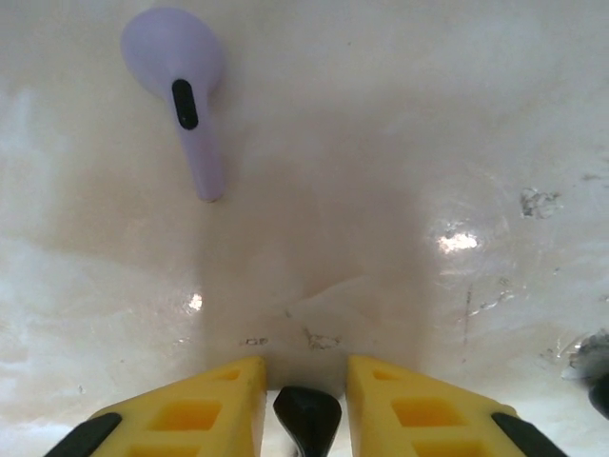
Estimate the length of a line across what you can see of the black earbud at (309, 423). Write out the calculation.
Actual size ≈ 1.5 cm
Opposite edges: (277, 417), (337, 429)
Size in the image = √((337 - 277)² + (429 - 417)²) = 61 px
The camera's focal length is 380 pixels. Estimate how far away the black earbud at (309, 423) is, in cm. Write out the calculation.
Distance = focal length × actual size / size in the image = 380 × 1.5 / 61 = 9.3 cm
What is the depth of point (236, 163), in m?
0.075
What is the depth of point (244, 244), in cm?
8.1
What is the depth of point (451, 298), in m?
0.083
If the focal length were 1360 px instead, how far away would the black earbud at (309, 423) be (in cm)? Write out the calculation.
Distance = focal length × actual size / size in the image = 1360 × 1.5 / 61 = 33.4 cm
